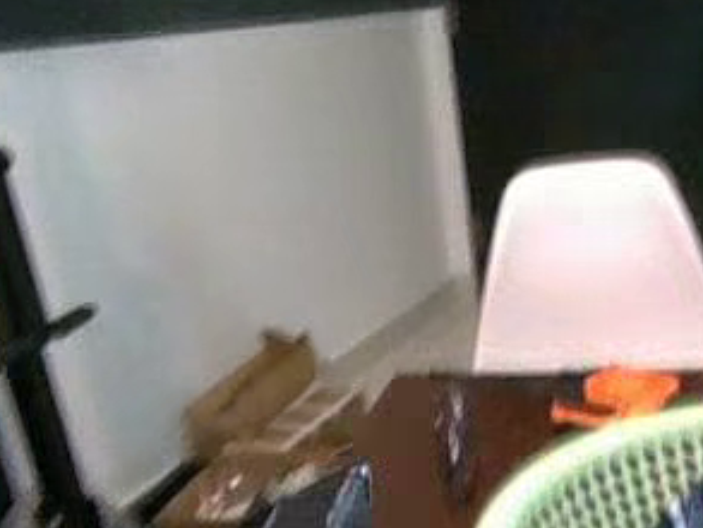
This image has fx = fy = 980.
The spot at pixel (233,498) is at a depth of 178.9 centimetres.
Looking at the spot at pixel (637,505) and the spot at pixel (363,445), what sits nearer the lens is the spot at pixel (637,505).
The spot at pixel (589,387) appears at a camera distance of 59.2 centimetres.
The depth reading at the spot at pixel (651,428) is 46.7 centimetres.
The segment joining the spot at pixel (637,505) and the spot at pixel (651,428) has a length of 3.9 centimetres.
